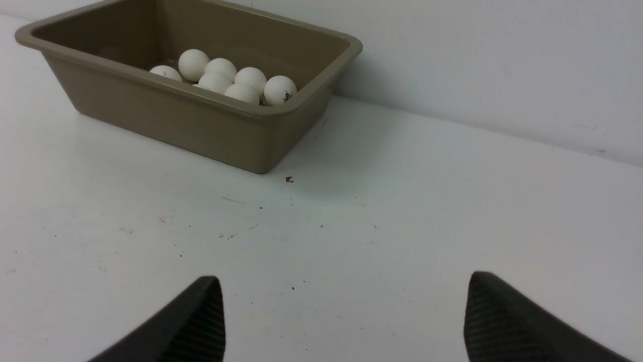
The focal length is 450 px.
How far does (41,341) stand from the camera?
300 mm

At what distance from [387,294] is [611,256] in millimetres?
222

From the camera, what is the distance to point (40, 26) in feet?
1.51

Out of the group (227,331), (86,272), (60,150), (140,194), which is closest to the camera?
(227,331)

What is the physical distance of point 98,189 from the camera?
16.70 inches

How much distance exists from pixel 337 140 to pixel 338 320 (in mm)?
249

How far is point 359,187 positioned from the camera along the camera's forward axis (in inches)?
18.27

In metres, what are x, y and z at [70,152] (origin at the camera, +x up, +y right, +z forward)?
(0.037, -0.264, 0.463)

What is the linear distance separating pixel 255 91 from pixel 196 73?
0.10 metres

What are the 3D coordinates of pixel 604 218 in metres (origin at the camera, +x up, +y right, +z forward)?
(-0.029, 0.275, 0.463)

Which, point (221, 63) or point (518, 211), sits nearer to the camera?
point (518, 211)

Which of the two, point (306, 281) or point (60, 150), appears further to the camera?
point (60, 150)

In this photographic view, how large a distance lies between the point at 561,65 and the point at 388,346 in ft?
1.29

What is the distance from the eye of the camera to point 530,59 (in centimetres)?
53.2

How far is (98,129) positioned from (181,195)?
0.505 feet

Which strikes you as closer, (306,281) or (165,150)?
(306,281)

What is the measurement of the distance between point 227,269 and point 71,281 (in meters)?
0.11

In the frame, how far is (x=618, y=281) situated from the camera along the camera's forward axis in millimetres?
396

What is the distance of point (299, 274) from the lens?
36.5 cm

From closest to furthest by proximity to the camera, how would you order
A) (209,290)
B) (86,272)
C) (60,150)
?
(209,290), (86,272), (60,150)

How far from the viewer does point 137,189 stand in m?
0.43

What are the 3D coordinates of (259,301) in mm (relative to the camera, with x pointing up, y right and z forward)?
(-84, -53, 341)

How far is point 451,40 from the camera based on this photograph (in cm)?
54.5
